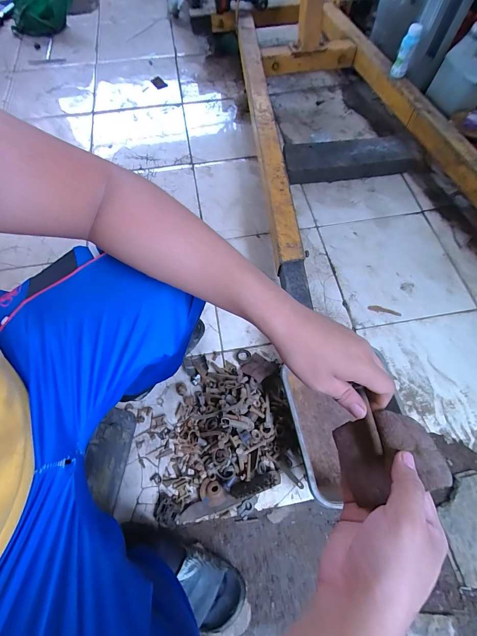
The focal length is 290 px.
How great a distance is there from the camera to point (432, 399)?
2.528ft

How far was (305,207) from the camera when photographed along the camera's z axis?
1060mm

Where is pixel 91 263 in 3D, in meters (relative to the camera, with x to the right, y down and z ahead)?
(-0.188, -0.070, 0.367)

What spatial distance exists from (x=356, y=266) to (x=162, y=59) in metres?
1.300

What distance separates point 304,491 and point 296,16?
196.2 cm

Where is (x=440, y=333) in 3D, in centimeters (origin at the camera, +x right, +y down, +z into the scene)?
(59.1, 4.4, 83.8)

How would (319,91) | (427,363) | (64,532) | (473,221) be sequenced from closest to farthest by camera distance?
(64,532) < (427,363) < (473,221) < (319,91)

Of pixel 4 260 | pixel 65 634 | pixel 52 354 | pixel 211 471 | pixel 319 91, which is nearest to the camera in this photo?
pixel 65 634

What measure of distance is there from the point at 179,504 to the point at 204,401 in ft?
0.779

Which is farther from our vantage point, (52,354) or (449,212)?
(449,212)

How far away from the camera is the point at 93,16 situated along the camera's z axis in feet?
4.611

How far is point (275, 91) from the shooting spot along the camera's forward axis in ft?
4.605

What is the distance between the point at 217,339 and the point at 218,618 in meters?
0.593

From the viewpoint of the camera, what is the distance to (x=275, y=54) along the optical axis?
1147mm

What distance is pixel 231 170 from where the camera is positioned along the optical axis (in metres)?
1.134

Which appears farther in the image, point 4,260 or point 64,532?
point 4,260

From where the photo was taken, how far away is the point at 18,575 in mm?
280

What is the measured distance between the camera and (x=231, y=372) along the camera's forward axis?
2.611 ft

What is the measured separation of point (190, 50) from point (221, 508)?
6.442 ft

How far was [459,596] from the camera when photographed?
23.67 inches

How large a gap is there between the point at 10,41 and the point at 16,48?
0.037 meters

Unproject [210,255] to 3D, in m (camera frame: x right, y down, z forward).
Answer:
(-0.030, -0.065, 0.299)

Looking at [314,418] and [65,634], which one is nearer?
[65,634]
